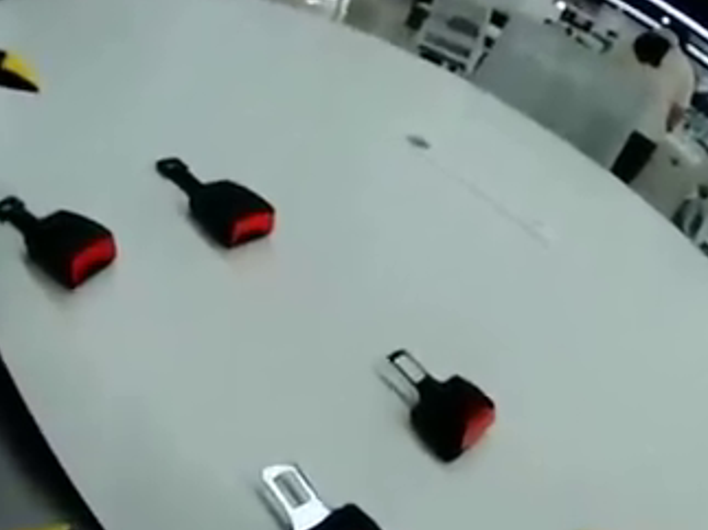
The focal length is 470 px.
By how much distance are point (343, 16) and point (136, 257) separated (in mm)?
4961

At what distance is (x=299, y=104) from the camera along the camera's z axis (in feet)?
2.235

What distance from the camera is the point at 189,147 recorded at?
496mm

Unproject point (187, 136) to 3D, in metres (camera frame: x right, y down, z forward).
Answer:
(-0.193, -0.159, 0.515)

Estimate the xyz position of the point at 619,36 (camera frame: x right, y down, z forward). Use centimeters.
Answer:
(298.1, -264.8, 409.2)

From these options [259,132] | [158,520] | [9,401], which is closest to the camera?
[158,520]

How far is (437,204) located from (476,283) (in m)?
0.137

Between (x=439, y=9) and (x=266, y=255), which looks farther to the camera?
(x=439, y=9)

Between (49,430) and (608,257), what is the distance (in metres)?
0.718

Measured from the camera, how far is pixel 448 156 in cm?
69.4

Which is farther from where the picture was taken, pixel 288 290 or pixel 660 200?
pixel 660 200

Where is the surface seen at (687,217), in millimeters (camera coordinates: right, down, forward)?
(2167, -397, 2436)

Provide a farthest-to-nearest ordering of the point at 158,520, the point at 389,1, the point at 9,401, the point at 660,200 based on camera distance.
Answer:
the point at 389,1, the point at 660,200, the point at 9,401, the point at 158,520

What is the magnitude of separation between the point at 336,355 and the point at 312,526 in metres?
0.138

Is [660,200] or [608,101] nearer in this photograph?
[608,101]

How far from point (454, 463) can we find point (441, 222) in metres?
0.300

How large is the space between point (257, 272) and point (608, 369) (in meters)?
0.368

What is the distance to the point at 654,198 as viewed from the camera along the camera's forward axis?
8.351ft

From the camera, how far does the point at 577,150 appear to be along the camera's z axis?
1.072 metres

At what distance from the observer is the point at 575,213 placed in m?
0.712

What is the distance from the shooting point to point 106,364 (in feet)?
0.869

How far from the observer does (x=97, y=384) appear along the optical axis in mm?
252

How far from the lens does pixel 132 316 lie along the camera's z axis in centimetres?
30.0
